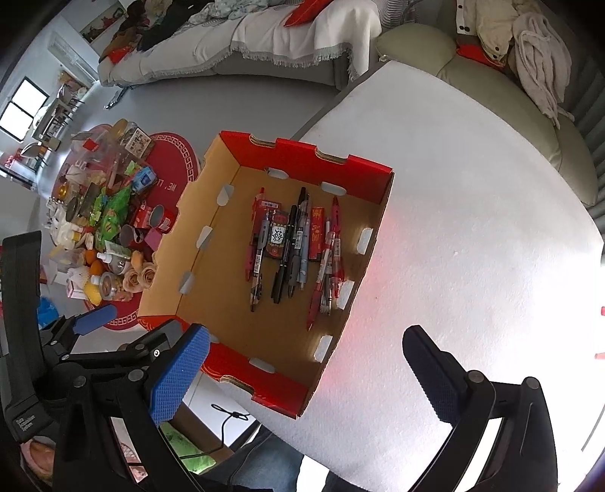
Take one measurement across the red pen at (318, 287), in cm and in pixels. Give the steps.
Physical size ≈ 13.5 cm
Opposite edges: (309, 329), (332, 230)
Apparent size = √((332 − 309)² + (329 − 230)²) = 102 px
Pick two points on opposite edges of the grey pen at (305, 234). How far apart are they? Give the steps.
Physical size ≈ 13.4 cm
Opposite edges: (301, 289), (308, 195)
Apparent size = √((308 − 301)² + (289 − 195)²) = 94 px
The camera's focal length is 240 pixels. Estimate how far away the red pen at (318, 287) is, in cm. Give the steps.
Distance from the camera = focal length × physical size ÷ apparent size = 240 × 13.5 ÷ 102 = 31.8 cm
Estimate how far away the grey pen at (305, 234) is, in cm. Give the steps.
Distance from the camera = focal length × physical size ÷ apparent size = 240 × 13.4 ÷ 94 = 34.2 cm
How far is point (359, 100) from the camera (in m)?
0.366
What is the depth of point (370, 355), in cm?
28.4
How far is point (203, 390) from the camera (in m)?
0.887
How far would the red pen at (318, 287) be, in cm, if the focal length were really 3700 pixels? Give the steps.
Distance from the camera = focal length × physical size ÷ apparent size = 3700 × 13.5 ÷ 102 = 489.7 cm
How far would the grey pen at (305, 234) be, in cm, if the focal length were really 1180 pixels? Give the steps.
Distance from the camera = focal length × physical size ÷ apparent size = 1180 × 13.4 ÷ 94 = 168.2 cm
